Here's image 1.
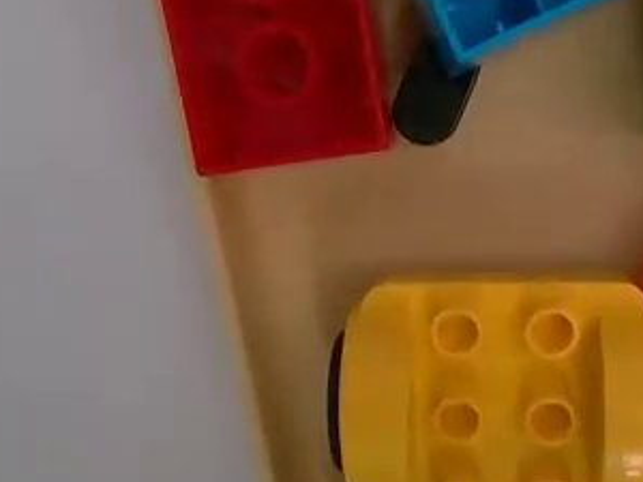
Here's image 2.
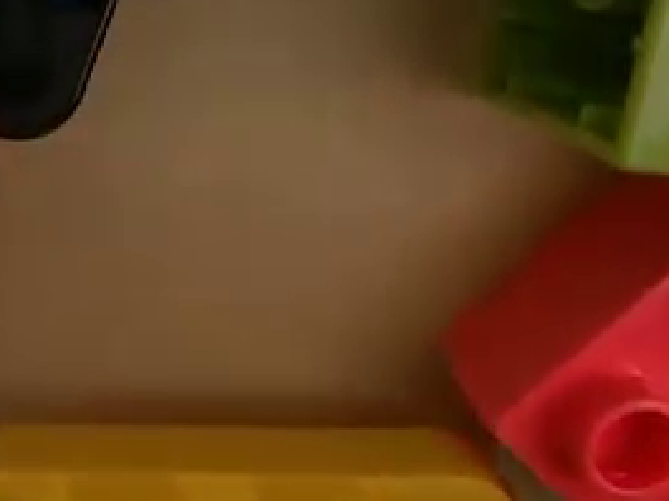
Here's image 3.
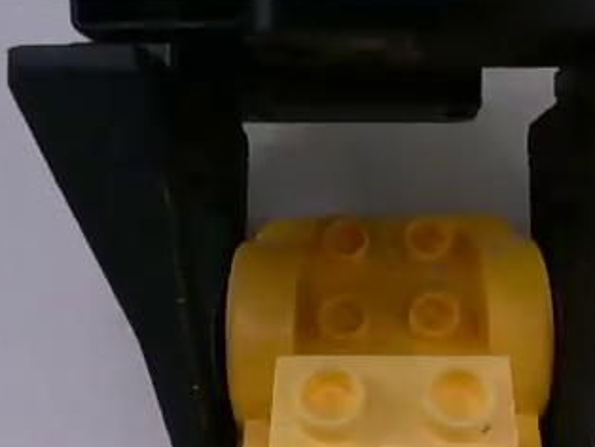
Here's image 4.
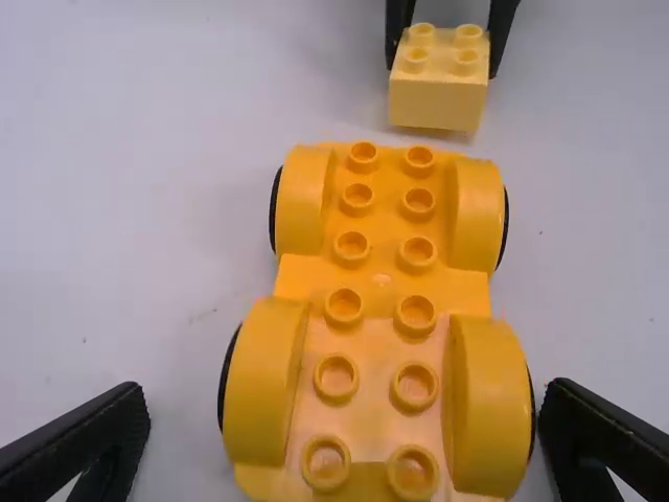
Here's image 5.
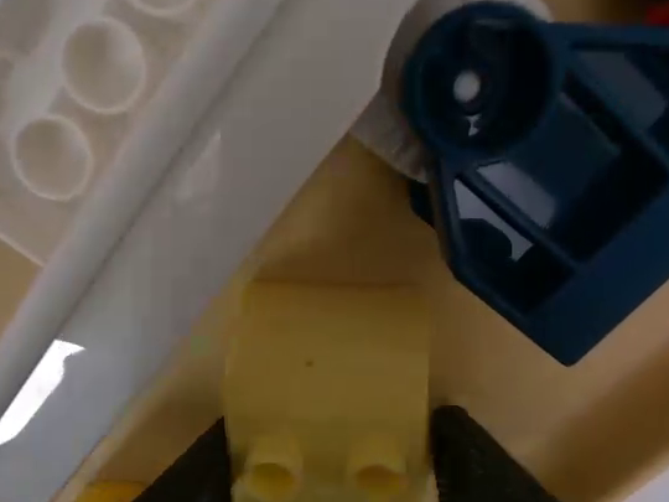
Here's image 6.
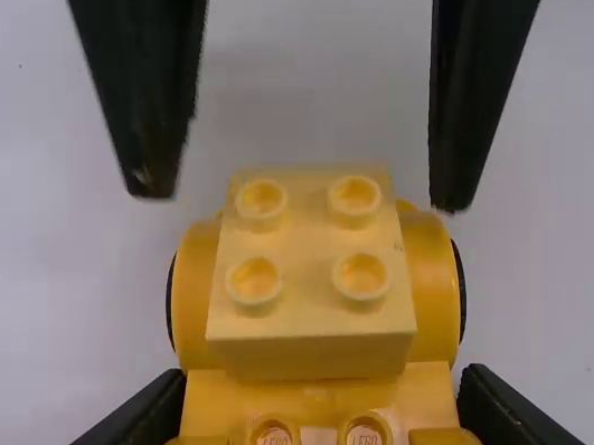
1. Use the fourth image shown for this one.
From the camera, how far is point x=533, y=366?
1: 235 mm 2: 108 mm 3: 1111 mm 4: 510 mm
2
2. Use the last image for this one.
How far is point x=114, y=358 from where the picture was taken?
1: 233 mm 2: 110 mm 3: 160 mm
2
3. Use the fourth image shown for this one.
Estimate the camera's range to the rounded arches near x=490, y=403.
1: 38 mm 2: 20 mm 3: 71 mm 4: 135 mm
3
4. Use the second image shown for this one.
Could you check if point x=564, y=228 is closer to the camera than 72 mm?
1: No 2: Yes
1
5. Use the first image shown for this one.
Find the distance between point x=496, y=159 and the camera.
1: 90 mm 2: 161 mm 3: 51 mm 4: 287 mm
2
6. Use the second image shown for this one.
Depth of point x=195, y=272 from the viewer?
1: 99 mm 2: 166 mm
1
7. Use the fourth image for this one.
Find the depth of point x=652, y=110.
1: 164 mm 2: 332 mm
1
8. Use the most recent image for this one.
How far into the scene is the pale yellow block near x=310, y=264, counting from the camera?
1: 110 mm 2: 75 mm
2
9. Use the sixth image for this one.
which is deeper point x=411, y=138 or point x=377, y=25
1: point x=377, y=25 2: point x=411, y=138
1
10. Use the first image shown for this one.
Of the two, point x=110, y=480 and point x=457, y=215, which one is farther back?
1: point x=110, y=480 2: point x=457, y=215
1
